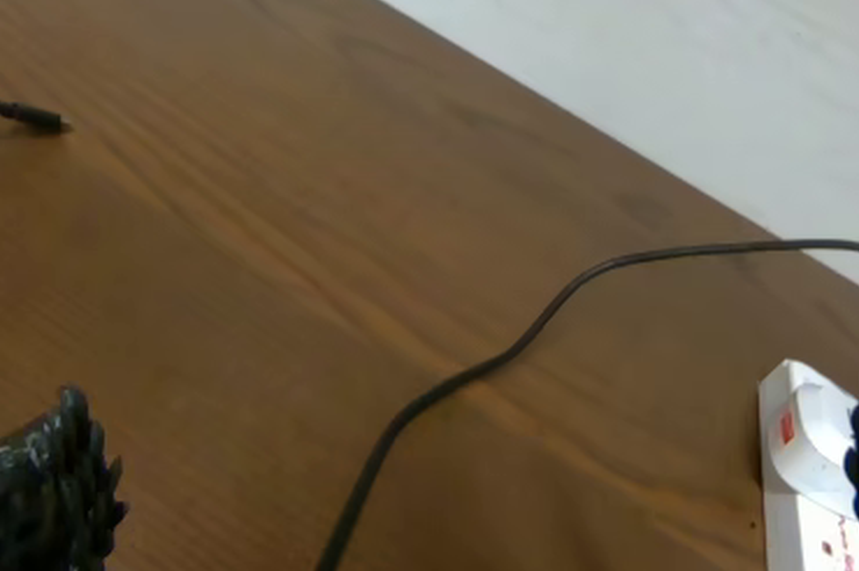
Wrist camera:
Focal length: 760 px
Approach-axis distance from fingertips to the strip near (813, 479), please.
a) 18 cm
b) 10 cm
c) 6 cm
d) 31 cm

a

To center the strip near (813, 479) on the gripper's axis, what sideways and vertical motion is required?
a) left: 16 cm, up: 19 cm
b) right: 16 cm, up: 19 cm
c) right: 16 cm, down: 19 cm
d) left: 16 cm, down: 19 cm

c

